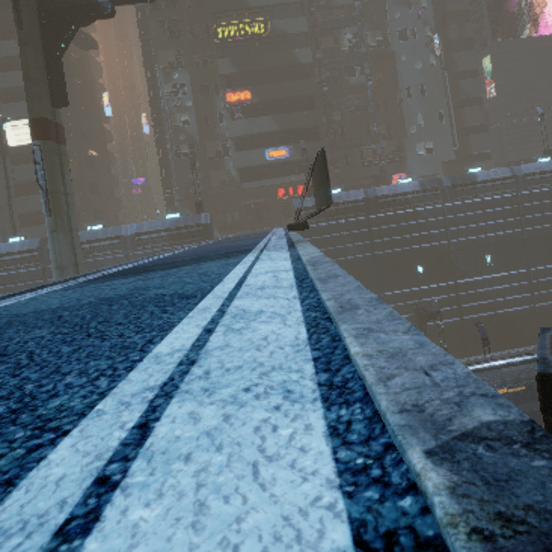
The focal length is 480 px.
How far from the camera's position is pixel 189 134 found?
46.3m

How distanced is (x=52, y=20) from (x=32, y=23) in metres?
0.98

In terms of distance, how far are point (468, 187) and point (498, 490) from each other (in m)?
38.9

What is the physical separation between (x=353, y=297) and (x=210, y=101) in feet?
160

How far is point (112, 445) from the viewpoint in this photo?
1.33 meters

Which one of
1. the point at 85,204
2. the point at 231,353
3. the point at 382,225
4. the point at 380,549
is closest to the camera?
the point at 380,549

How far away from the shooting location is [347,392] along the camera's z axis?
1.44m

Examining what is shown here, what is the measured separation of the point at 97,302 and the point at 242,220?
44396 millimetres

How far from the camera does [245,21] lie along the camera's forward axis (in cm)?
4327

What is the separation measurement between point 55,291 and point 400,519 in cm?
704

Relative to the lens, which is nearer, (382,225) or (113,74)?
(382,225)

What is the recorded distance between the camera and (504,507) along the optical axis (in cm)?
74

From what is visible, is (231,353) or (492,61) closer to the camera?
(231,353)

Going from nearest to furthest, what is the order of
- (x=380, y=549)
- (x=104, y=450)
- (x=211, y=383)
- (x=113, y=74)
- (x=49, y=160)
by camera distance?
(x=380, y=549)
(x=104, y=450)
(x=211, y=383)
(x=49, y=160)
(x=113, y=74)

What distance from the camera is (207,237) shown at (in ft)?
121

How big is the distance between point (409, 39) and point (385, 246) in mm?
24941

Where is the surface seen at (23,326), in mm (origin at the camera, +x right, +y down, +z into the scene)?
(-1897, 345, 3943)

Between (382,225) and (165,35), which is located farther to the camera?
(165,35)

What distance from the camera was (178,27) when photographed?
148 ft

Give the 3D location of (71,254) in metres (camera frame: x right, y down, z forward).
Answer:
(-9.90, -1.28, 24.74)

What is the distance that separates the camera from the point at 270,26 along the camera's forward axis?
1712 inches

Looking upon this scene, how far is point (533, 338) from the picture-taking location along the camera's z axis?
37.1 metres

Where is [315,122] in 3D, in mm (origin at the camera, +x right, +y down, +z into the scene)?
(3906, -14824, 44509)
